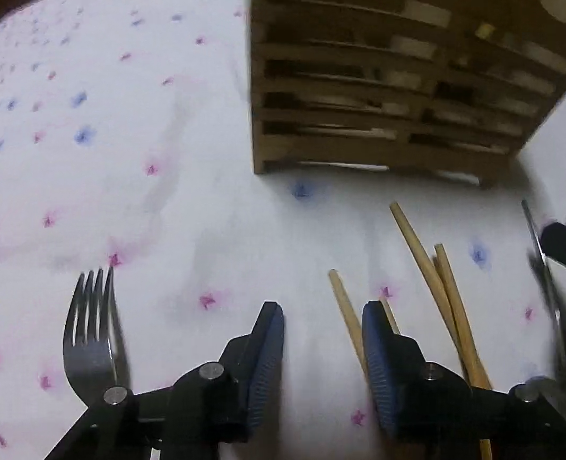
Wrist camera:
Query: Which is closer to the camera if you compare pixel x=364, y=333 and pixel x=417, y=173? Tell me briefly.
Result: In the comparison between pixel x=364, y=333 and pixel x=417, y=173, the closer to the camera is pixel x=364, y=333.
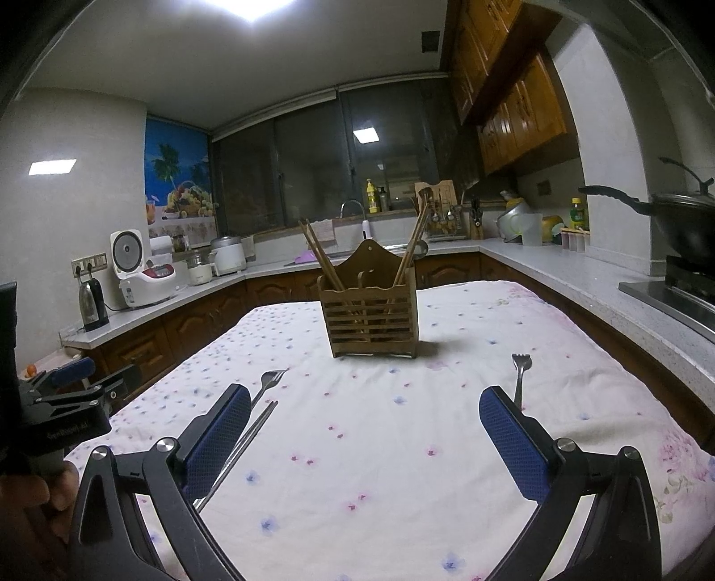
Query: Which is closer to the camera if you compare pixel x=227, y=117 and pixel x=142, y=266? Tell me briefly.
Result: In the comparison between pixel x=227, y=117 and pixel x=142, y=266, the closer to the camera is pixel x=142, y=266.
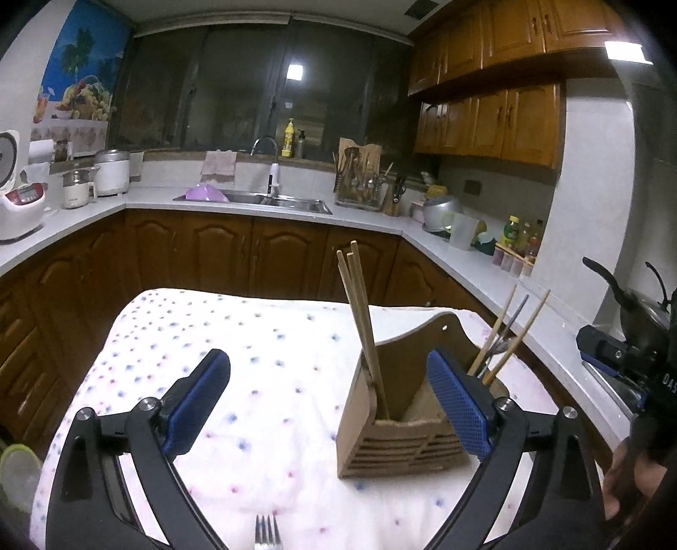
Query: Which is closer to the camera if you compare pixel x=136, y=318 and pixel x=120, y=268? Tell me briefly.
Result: In the comparison between pixel x=136, y=318 and pixel x=120, y=268, the closer to the camera is pixel x=136, y=318.
